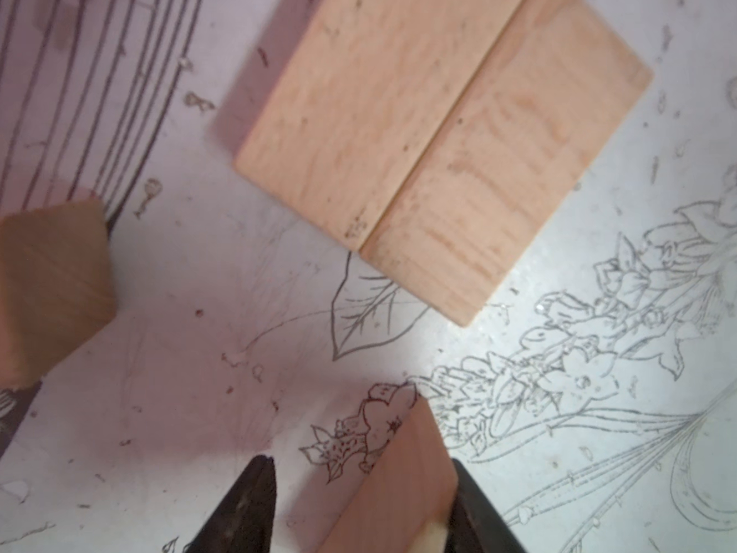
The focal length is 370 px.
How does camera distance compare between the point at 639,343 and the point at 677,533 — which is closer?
the point at 639,343

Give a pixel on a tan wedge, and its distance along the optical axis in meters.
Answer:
[391,512], 0.092 meters

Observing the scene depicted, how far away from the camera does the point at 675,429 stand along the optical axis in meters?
0.12

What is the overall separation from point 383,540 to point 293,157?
0.275 ft

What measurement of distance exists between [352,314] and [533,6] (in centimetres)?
7.0

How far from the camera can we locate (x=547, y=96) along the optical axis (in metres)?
0.07

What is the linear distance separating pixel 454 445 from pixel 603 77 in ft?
0.30

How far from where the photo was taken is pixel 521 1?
0.216ft

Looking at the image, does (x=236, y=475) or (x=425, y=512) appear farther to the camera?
(x=236, y=475)

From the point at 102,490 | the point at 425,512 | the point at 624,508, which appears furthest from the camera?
the point at 624,508

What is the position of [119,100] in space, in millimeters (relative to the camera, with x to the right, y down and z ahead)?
(-53, -35, 77)

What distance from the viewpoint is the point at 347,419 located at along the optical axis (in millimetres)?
105

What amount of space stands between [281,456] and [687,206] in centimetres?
12.4

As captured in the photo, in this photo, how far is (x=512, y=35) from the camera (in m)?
0.07

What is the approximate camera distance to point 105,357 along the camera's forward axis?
0.305 ft

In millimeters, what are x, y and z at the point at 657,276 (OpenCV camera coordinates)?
(77, 0, 101)

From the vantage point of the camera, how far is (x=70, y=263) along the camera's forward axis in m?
0.07

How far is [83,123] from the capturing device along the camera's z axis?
7.7 centimetres
